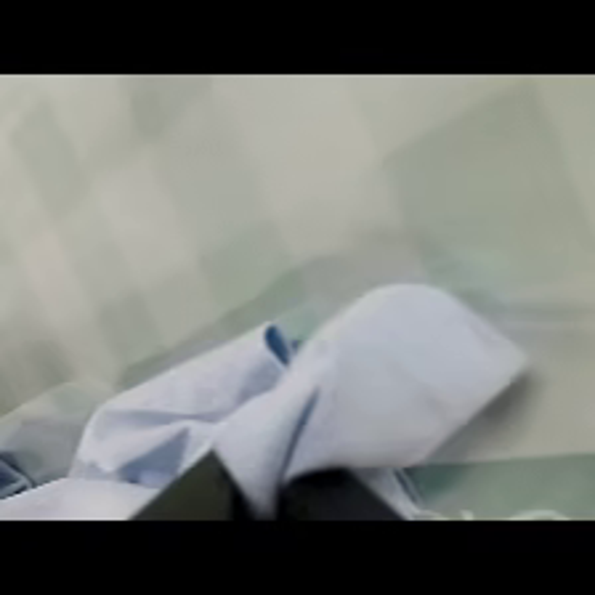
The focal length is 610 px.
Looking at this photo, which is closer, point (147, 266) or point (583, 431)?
point (583, 431)

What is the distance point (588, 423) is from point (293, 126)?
0.105m

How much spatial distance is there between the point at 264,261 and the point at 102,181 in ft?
0.271

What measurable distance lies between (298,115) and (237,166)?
2.8 centimetres

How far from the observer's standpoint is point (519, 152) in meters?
0.131

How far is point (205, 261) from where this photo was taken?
0.688 feet

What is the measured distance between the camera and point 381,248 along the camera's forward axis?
161mm

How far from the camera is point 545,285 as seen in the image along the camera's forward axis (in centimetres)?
13.6

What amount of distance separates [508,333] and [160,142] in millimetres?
127

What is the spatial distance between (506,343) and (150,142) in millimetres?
133

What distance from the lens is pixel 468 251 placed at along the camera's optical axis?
14.5 cm

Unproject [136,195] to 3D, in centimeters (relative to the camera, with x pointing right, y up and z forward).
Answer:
(-4.4, 5.0, 22.2)

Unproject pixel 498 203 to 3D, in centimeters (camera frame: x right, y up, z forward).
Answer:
(5.4, 2.9, 13.7)

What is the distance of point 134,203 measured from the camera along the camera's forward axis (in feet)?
0.739

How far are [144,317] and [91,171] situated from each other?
6.0 cm

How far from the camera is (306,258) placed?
0.180 meters

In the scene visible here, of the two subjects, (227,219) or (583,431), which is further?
(227,219)

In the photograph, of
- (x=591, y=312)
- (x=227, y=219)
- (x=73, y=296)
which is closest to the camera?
(x=591, y=312)

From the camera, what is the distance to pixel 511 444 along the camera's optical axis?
15.4cm

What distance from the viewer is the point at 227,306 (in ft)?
0.690

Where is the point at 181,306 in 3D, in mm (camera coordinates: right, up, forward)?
(-28, 9, 227)

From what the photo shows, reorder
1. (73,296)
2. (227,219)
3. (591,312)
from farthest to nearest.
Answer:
(73,296) > (227,219) > (591,312)

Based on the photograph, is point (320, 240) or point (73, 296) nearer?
point (320, 240)
